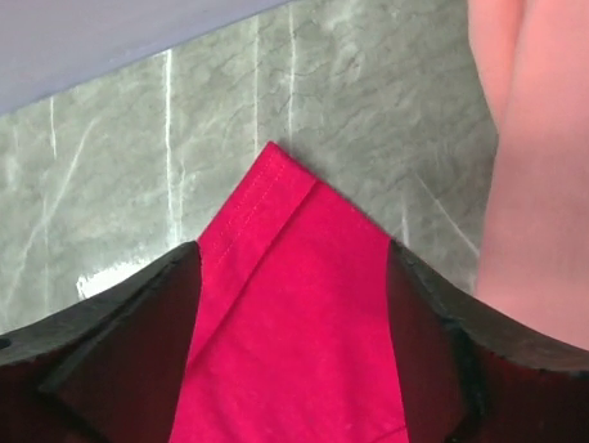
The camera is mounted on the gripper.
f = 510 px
- Is the fingertip distance to the red cloth at pixel <291, 417> shorter than 2.3 inches?
A) No
B) Yes
- A
